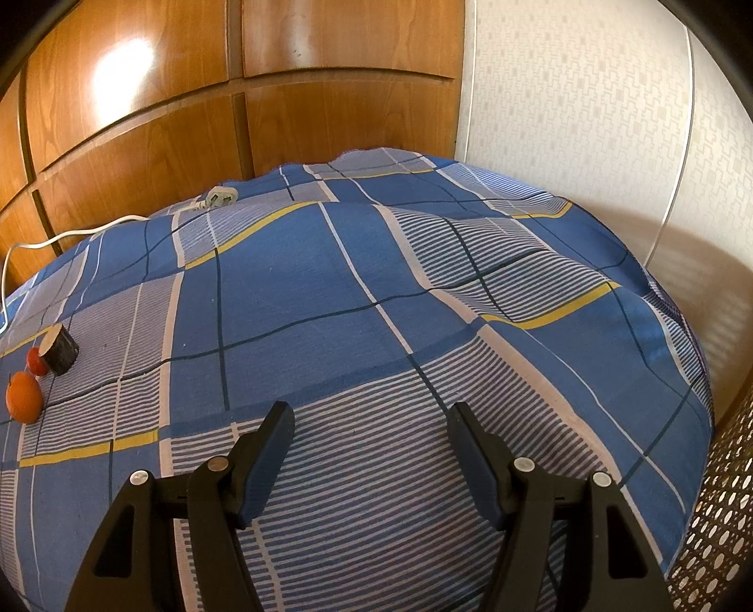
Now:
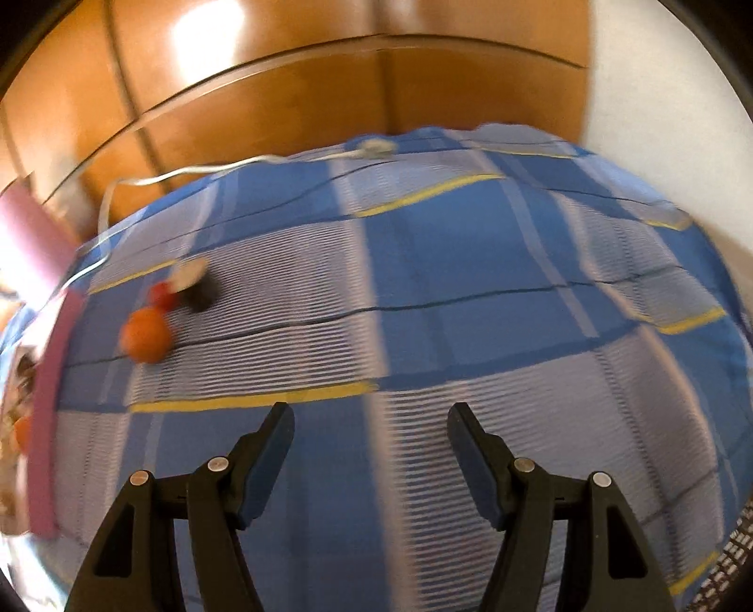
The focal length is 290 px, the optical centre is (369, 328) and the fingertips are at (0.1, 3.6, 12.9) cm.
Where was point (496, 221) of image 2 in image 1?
[308, 250]
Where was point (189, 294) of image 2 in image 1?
[49, 359]
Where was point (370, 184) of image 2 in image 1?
[200, 233]
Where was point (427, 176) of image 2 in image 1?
[249, 216]
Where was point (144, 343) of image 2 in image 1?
[20, 405]
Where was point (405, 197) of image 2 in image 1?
[227, 241]
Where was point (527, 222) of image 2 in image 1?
[340, 244]
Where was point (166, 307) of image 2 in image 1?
[39, 371]
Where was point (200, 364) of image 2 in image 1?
[58, 421]
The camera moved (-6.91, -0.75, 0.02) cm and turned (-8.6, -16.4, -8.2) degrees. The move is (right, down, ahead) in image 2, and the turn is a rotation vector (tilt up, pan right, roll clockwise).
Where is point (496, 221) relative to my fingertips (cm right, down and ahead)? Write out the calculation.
Match in image 1: (308, 250)
Lens distortion: too large to triangulate
Depth ~ 18.8 cm
Right of the camera ~ 9.3 cm
Down from the camera ~ -7.8 cm
Offset = (right, down, depth) - fingertips = (9.3, -7.8, 18.8) - (0.1, 3.6, 12.9) = (9.2, -11.4, 5.9) cm
Is that point where the fingertips would close? no
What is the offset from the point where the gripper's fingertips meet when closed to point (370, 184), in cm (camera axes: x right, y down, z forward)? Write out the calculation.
Match in image 1: (200, 233)
Lens distortion: too large to triangulate
Depth ~ 22.3 cm
Right of the camera ~ 0.0 cm
Down from the camera ~ -12.2 cm
Offset = (right, down, depth) - fingertips = (0.0, -12.2, 22.3) - (0.1, 3.6, 12.9) = (-0.1, -15.8, 9.4) cm
Is that point where the fingertips would close? no
